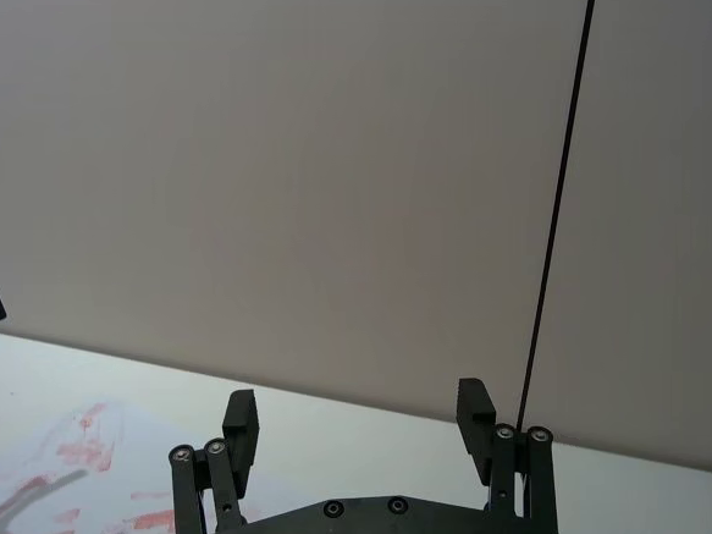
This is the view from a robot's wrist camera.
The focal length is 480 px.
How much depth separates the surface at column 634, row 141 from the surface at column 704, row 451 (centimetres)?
5.9 cm.

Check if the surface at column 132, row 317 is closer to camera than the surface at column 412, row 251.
No.

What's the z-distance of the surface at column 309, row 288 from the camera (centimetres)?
47.9 cm.

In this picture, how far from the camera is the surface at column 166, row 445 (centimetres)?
42.6 cm.

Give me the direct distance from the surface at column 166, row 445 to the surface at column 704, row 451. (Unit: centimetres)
48.6 cm.

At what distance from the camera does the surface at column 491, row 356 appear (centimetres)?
45.4 cm.

